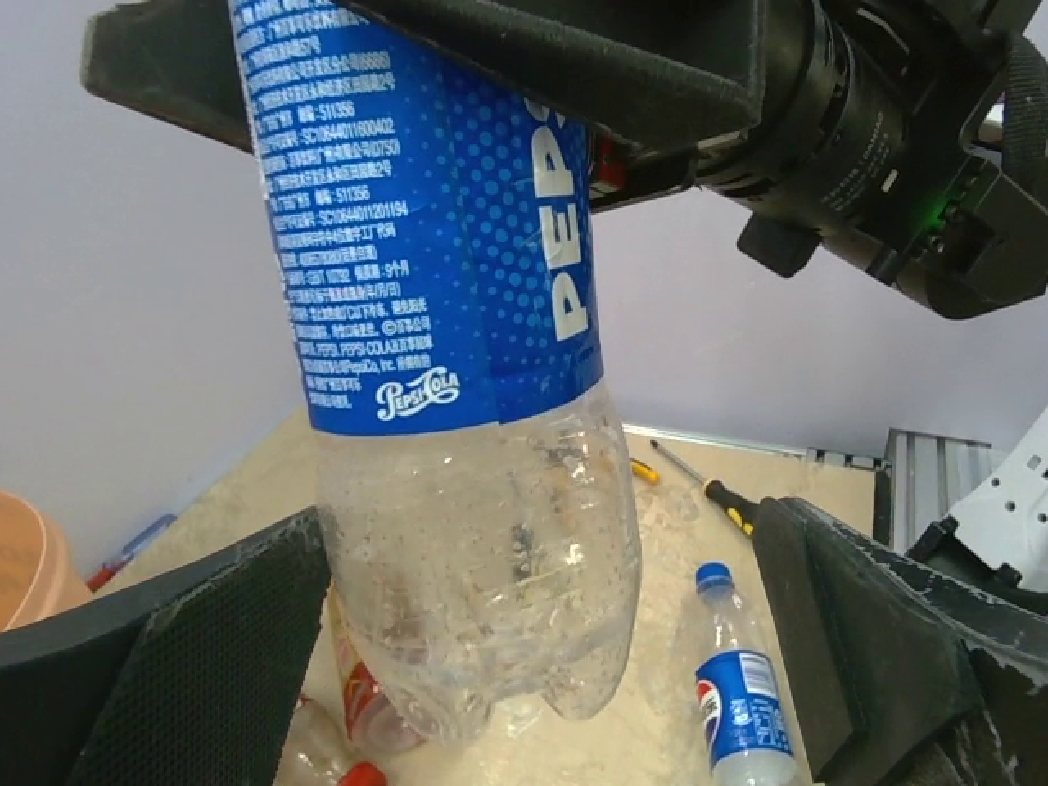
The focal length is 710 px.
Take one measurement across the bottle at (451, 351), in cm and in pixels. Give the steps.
True size ≈ 4.9 cm
Opposite edges: (303, 378), (597, 325)
Size in pixels = √((597 − 303)² + (378 − 325)²) = 299 px
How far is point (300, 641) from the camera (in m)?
0.125
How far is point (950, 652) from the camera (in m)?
0.076
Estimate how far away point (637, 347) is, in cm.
80.3
